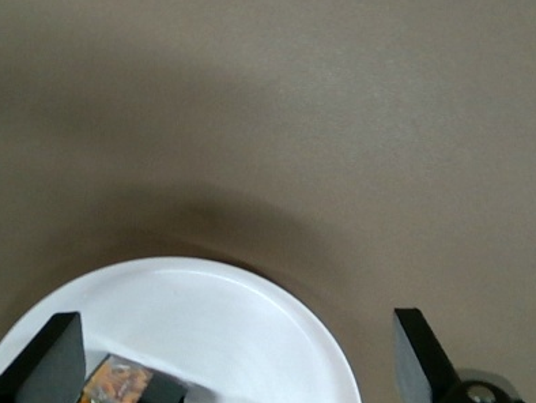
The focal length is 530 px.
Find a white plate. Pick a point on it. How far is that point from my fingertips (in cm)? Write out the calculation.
Where the fingertips would meet: pixel (237, 319), depth: about 16.4 cm
White plate: pixel (204, 321), depth: about 25.4 cm
Ahead = object depth - fingertip depth = 25.4 - 16.4 = 9.0 cm
Right of the fingertips: about -2.2 cm
Down from the fingertips: about 3.4 cm
Straight-line distance = sqrt(ahead^2 + right^2 + down^2) = sqrt(9.0^2 + (-2.2)^2 + 3.4^2) = 9.9 cm
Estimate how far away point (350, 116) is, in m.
0.259
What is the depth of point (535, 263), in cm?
27.2
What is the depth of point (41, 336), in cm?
13.1
